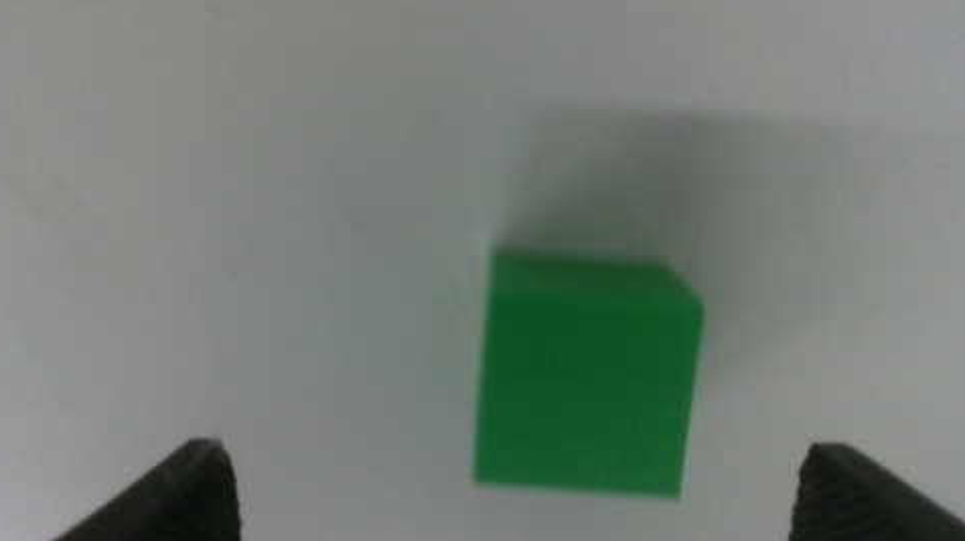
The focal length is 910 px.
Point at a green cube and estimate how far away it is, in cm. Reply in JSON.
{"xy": [588, 373], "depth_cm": 19.6}
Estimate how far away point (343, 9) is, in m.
0.23
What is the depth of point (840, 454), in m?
0.11
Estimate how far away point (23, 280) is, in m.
0.25
